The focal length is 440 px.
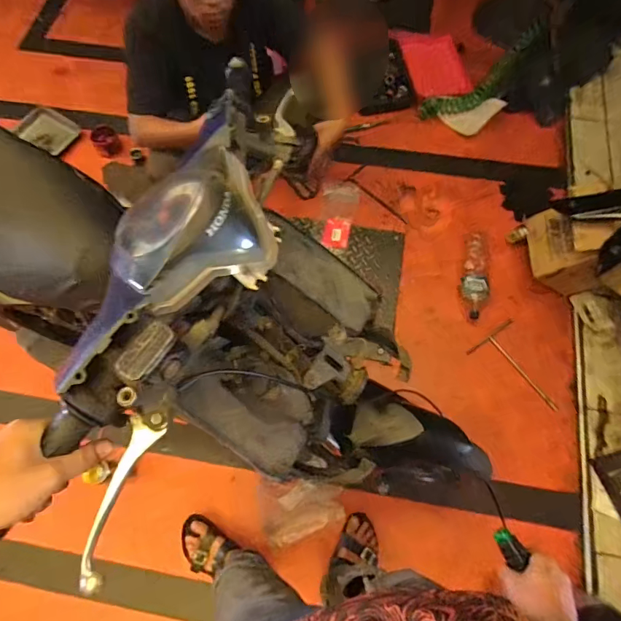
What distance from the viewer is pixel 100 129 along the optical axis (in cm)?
190.1

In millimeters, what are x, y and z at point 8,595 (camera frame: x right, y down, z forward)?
(-856, 807, 1234)

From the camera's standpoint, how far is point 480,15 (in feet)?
7.01

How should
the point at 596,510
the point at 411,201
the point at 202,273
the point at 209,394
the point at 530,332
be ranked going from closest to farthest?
the point at 202,273 → the point at 209,394 → the point at 596,510 → the point at 530,332 → the point at 411,201

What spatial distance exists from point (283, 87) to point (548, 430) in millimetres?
1509

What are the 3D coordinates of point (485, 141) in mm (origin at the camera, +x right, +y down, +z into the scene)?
(831, -803, 2072)

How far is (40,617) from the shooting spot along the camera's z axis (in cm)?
122.9

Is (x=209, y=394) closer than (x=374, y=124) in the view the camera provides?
Yes

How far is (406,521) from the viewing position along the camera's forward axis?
126.7 centimetres

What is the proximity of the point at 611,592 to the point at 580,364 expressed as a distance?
2.135 feet

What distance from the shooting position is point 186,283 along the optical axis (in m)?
0.43

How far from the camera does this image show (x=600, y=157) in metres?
1.91

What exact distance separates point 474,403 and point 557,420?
0.25 metres

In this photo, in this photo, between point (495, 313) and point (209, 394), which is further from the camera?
point (495, 313)

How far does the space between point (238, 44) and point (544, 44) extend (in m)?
1.43

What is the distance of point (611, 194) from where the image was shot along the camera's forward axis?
1274 millimetres

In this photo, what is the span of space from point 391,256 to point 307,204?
0.44 meters

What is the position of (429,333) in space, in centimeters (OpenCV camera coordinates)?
(43.1, 8.3, 157.5)

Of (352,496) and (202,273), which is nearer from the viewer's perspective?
(202,273)

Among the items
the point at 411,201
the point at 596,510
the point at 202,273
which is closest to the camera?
the point at 202,273

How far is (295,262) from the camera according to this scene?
25.50 inches

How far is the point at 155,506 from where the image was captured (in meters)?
1.35

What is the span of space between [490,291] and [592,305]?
14.05 inches
